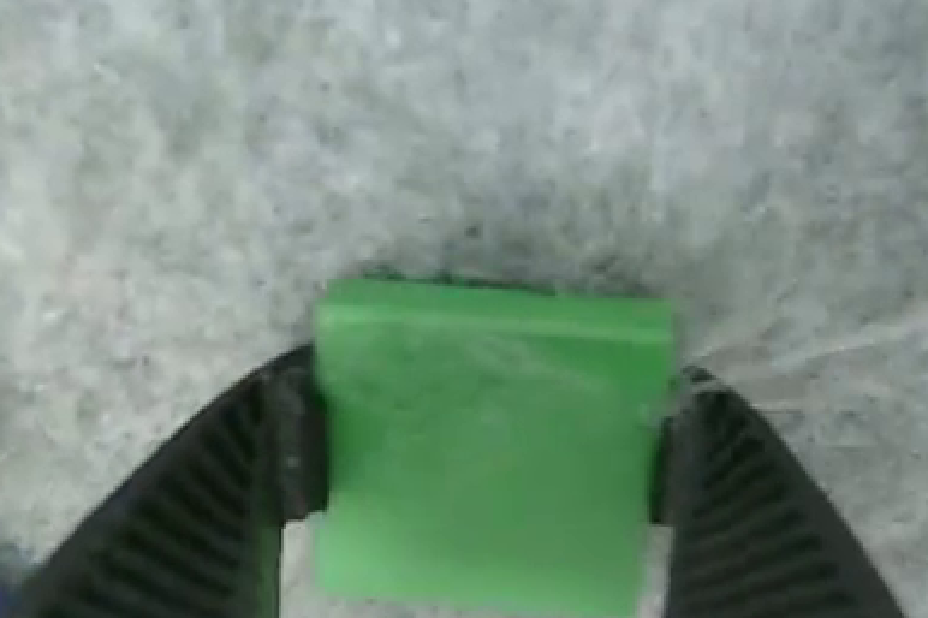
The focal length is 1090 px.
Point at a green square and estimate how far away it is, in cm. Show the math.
Pixel: (484, 448)
Opposite edges: (329, 436), (658, 462)
Span in the image = √((658 - 329)² + (462 - 436)²) = 330 px
True span ≈ 3.2 cm
Distance from the camera = focal length · true span / span in the image = 1090 · 3.2 / 330 = 10.6 cm
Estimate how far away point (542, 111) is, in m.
0.106
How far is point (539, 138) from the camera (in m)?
0.107
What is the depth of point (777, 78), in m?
0.106
